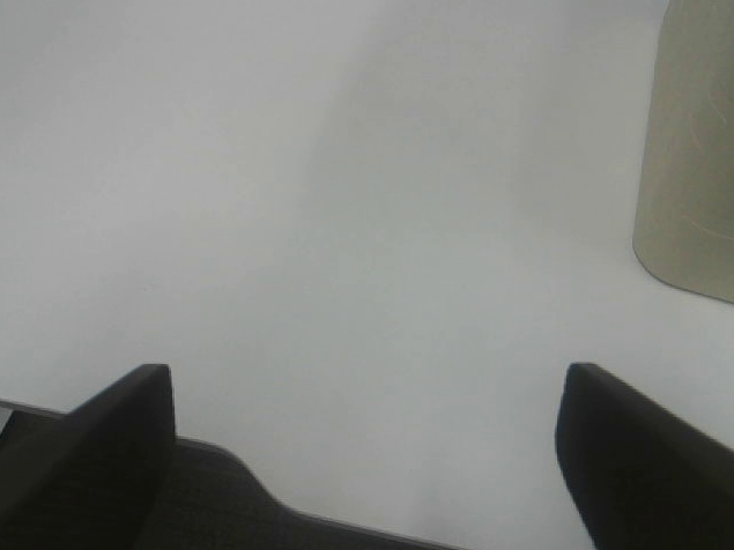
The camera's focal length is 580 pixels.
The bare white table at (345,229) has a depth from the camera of 41 centimeters.
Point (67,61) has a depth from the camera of 49 centimeters.
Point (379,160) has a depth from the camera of 44 centimeters.
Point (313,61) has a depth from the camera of 50 centimeters.
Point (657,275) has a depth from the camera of 40 centimeters.
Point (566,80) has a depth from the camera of 50 centimeters.
